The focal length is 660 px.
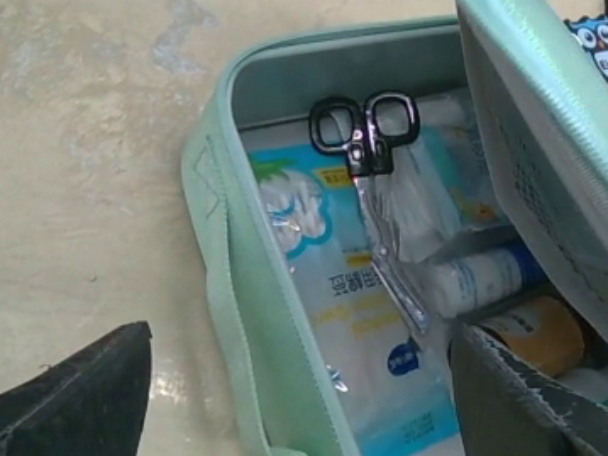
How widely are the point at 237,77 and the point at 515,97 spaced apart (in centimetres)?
15.1

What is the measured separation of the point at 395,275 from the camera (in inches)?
14.14

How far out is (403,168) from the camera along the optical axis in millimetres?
372

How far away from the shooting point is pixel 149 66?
14.59 inches

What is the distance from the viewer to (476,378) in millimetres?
123

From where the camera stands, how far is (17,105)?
13.27 inches

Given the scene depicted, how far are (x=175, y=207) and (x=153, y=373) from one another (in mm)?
86

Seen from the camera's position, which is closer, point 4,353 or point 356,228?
point 4,353

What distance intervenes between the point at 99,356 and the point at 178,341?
0.678ft

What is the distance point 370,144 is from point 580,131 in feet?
0.684

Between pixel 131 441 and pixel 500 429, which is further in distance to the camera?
pixel 131 441

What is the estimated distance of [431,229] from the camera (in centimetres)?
36.6

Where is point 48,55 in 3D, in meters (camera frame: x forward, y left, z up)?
(0.352, 0.134, 0.091)

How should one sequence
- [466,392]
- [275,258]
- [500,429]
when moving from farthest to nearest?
[275,258] → [466,392] → [500,429]

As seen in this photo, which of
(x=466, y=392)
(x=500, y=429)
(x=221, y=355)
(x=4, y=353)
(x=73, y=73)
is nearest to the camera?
(x=500, y=429)

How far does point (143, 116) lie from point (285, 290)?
0.159 m

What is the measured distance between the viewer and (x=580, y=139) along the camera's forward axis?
162 mm

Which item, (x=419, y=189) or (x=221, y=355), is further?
(x=419, y=189)

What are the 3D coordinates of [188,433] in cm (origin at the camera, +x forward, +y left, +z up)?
(31.1, 5.4, -9.6)

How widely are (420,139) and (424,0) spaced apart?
0.460ft

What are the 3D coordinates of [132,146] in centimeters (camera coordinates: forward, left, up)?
(35.1, 8.9, 4.3)

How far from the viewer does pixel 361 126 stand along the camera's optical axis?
1.214 feet

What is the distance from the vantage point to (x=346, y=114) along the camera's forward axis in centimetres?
37.1
